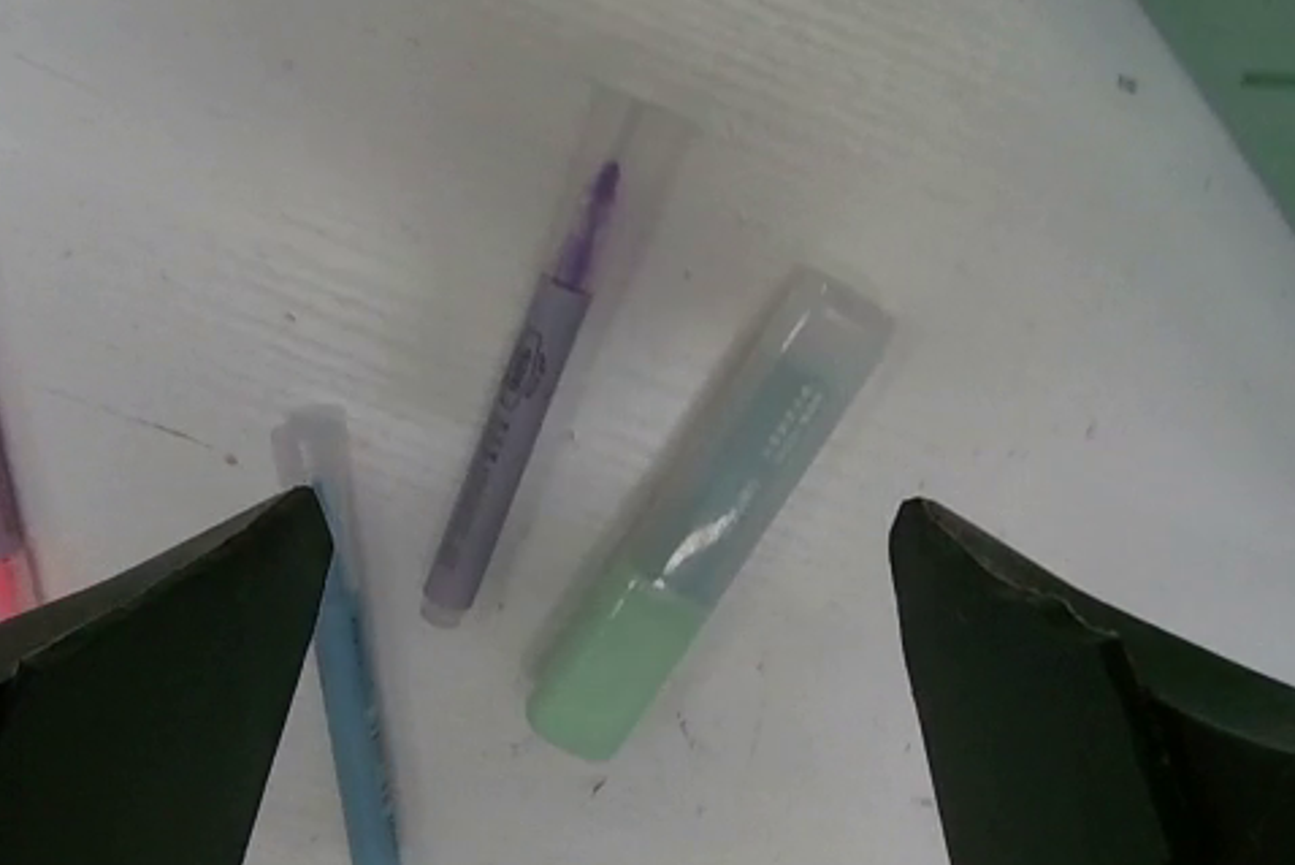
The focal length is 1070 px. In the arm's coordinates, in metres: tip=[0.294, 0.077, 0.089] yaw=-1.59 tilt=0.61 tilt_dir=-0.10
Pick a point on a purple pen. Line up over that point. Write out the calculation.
Purple pen: pixel (562, 291)
Going straight down, the gripper lands at: (602, 376)
Error right in the picture ≈ -0.008 m
Error up in the picture ≈ 0.020 m
Picture right, in the arm's axes = (cos(yaw), sin(yaw)) = (cos(-1.59), sin(-1.59)) = (-0.019, -1.000)
Picture up, in the arm's axes = (-sin(yaw), cos(yaw)) = (1.000, -0.019)
Move = error right × picture right + error up × picture up = -0.008 × (-0.019, -1.000) + 0.020 × (1.000, -0.019) = (0.020, 0.008) m
New position = tip + move = (0.294, 0.077) + (0.020, 0.008) = (0.314, 0.085) m
Length of the move = √(0.020² + 0.008²) = 0.022 m
Lined up before the move (within 0.02 m)? 0.022 ≥ 0.02, so no
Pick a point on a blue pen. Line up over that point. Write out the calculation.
Blue pen: pixel (310, 446)
Going straight down, the gripper lands at: (602, 376)
Error right in the picture ≈ -0.063 m
Error up in the picture ≈ -0.014 m
Picture right, in the arm's axes = (cos(yaw), sin(yaw)) = (cos(-1.59), sin(-1.59)) = (-0.019, -1.000)
Picture up, in the arm's axes = (-sin(yaw), cos(yaw)) = (1.000, -0.019)
Move = error right × picture right + error up × picture up = -0.063 × (-0.019, -1.000) + (-0.014) × (1.000, -0.019) = (-0.013, 0.063) m
New position = tip + move = (0.294, 0.077) + (-0.013, 0.063) = (0.281, 0.140) m
Length of the move = √((-0.013)² + 0.063²) = 0.064 m
Lined up before the move (within 0.02 m)? 0.064 ≥ 0.02, so no
